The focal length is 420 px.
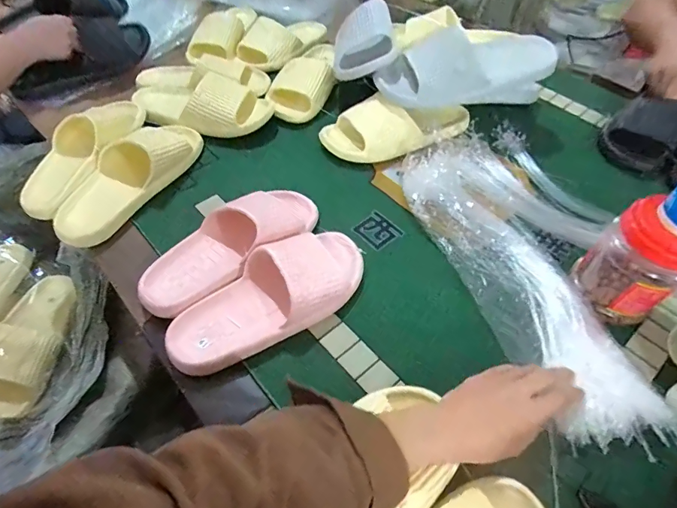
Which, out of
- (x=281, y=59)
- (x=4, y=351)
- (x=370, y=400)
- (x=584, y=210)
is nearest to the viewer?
(x=370, y=400)

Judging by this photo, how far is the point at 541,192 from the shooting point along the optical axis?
693 millimetres

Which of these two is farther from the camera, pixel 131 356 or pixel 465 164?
pixel 465 164

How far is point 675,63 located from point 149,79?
0.923 metres

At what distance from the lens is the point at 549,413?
0.426 metres

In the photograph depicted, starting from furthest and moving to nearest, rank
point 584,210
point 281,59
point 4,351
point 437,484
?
point 281,59 > point 584,210 > point 4,351 > point 437,484

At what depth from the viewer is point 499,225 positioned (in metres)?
0.605

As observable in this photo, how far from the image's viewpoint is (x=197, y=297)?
0.486 metres

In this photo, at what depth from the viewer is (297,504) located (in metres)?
0.279

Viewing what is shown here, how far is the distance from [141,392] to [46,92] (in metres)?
0.604

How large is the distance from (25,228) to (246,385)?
0.602m

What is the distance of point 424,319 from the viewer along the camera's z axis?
51.4 centimetres

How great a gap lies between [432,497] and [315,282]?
0.237m

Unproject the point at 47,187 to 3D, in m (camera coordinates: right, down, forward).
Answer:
(-0.473, -0.108, 0.643)

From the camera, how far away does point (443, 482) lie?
38.0cm

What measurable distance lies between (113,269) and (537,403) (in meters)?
0.558

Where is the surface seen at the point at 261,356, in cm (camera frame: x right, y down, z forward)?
(-8.7, 11.5, 46.7)

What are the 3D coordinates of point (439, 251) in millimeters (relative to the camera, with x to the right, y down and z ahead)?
(134, -3, 585)

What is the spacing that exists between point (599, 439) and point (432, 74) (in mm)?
521

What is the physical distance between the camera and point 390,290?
53.4 cm

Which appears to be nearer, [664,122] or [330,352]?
[330,352]

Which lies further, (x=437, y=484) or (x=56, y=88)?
(x=56, y=88)

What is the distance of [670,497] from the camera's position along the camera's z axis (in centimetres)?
42.5
